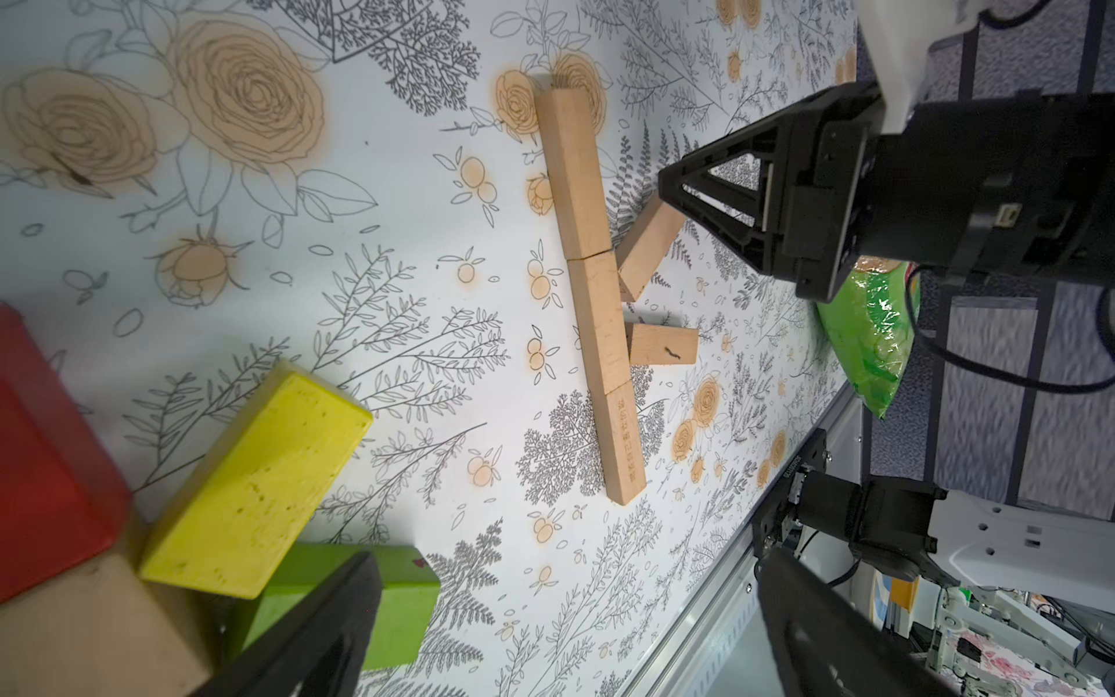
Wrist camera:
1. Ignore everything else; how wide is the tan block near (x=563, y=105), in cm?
2.7 centimeters
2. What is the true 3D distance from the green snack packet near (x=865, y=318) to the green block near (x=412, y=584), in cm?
The distance is about 48.6 centimeters.
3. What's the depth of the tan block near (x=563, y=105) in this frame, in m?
Around 0.187 meters.
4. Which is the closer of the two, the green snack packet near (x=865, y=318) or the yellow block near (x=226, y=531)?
Should be the yellow block.
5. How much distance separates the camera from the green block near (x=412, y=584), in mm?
It's about 148 millimeters away.
